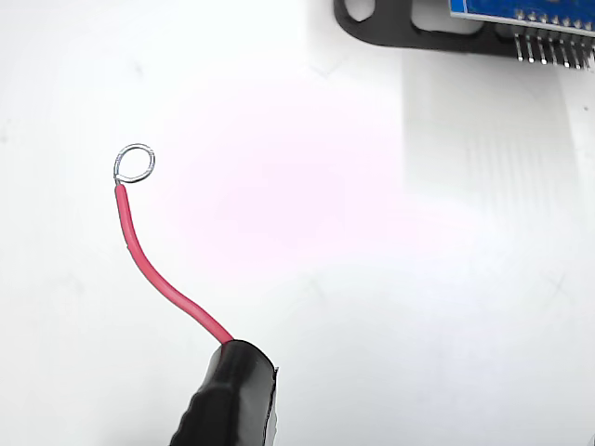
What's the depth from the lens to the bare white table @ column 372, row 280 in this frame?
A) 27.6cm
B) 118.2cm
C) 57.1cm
A)

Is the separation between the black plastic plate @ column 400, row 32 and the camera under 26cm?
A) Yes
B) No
B)

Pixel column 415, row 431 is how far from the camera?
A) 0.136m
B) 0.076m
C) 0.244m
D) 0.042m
C)

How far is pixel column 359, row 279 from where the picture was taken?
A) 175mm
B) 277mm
B)

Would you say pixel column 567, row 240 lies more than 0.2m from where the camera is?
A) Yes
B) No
A)

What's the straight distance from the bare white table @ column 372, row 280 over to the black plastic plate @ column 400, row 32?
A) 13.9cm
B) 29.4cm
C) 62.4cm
A)

